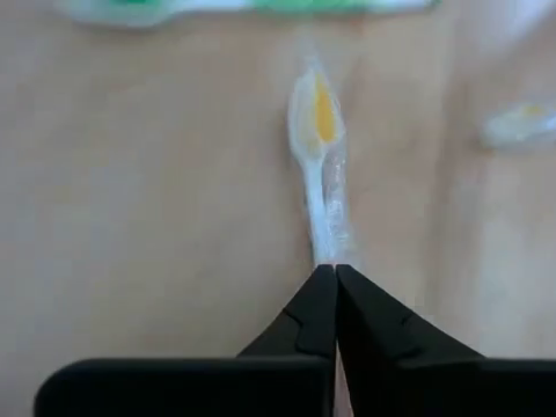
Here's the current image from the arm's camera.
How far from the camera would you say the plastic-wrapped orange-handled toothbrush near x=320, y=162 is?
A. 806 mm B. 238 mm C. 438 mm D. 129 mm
D
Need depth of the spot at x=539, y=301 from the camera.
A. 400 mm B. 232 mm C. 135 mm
C
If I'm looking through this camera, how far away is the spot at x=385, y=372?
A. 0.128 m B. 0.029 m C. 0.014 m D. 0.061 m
D
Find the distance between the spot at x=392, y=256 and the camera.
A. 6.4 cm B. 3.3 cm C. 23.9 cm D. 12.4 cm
D
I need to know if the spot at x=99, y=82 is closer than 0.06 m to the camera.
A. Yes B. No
B
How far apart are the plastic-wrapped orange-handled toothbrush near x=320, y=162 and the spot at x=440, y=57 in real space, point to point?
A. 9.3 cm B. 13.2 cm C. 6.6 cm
A
